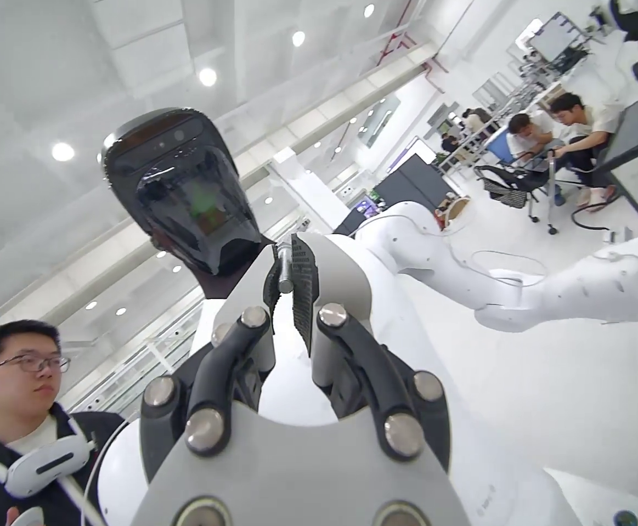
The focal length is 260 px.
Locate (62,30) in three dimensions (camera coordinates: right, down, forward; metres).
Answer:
(-2.444, -2.215, 2.060)

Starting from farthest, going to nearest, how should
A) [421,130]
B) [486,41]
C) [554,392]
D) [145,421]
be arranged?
[421,130]
[486,41]
[554,392]
[145,421]

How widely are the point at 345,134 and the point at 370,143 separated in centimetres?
67.4

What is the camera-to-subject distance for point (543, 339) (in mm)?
1496

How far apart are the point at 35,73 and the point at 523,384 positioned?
4.671m

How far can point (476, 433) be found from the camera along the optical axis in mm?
354

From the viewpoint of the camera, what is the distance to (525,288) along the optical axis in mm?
469

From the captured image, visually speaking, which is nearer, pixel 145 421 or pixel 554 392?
pixel 145 421

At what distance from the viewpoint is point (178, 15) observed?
2688mm

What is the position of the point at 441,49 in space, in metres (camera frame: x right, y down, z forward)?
(2.626, -4.585, 5.303)

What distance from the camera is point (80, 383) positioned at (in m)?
4.868

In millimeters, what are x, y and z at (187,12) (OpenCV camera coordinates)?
(-1558, -2959, 2766)

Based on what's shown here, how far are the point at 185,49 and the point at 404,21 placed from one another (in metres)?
4.862

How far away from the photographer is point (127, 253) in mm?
3896

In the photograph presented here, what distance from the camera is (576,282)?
1.245ft

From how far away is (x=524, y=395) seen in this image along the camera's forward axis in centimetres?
132.6

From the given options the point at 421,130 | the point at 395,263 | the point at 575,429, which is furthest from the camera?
the point at 421,130

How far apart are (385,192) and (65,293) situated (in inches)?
195.93

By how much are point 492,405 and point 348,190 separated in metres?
5.662

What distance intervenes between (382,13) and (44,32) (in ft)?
17.801

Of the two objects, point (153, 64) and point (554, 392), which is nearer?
point (554, 392)

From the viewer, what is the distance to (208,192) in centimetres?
32.5
